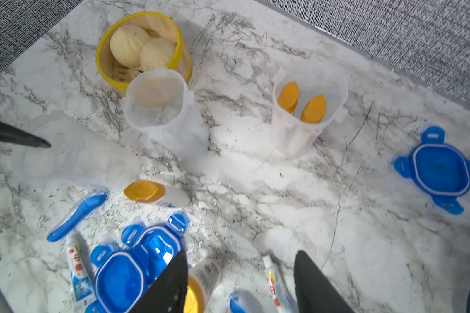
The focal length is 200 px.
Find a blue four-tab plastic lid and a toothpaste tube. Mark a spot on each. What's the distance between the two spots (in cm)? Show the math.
Blue four-tab plastic lid: pixel (437, 166), depth ≈ 31.4 cm
Toothpaste tube: pixel (82, 288), depth ≈ 29.7 cm
Gap in the image plane ≈ 58.0 cm
Depth gap = 31.4 − 29.7 = 1.7 cm
Total distance = √(gap in the image plane² + depth gap²) = √(58.0² + 1.7²) = 58.0 cm
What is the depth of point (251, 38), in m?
0.430
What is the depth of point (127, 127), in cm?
39.1
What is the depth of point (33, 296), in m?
0.312
